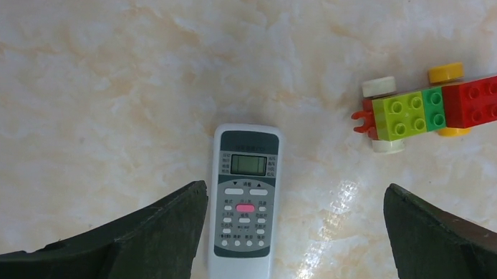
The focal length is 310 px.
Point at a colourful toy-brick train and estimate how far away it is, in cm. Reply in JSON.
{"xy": [460, 103], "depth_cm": 21.5}
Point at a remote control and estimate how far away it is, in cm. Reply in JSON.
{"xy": [248, 144], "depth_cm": 23.9}
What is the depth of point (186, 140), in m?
0.25
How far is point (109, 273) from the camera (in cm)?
7.3
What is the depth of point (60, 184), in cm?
23.4
